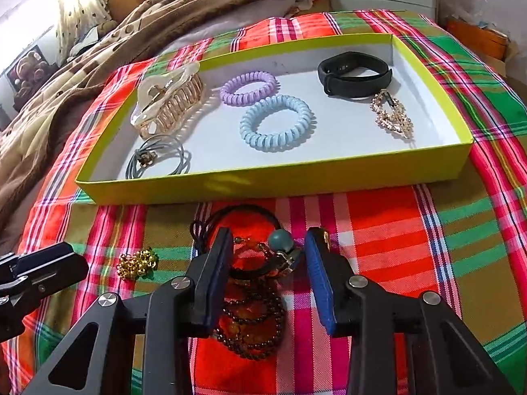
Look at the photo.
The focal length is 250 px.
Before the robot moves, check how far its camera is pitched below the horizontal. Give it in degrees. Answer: ~56°
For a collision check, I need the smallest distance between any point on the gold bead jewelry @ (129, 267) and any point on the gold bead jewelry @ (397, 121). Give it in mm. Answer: ~172 mm
